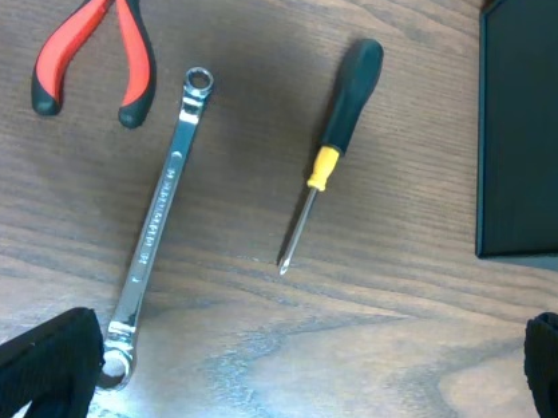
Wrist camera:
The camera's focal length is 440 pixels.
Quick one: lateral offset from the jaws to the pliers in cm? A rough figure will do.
left 13 centimetres
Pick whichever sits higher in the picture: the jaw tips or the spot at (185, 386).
the jaw tips
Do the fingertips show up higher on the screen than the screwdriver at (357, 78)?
no
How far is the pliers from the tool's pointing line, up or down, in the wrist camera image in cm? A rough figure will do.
up 4 centimetres
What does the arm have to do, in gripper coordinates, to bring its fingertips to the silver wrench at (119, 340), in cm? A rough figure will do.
left 9 centimetres, down 8 centimetres, forward 8 centimetres
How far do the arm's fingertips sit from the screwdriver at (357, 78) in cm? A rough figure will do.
19 centimetres
